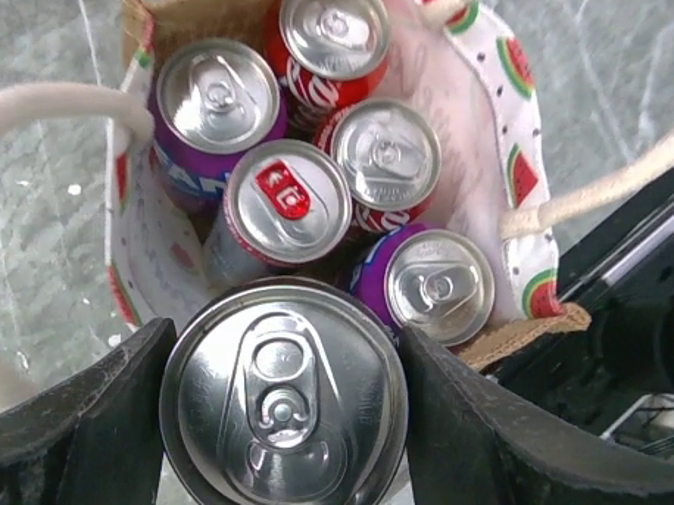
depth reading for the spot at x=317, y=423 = 12 cm
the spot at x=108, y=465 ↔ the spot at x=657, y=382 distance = 37 cm
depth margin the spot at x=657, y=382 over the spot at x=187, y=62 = 10 cm
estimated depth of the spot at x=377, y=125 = 27 cm
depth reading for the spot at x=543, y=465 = 7 cm
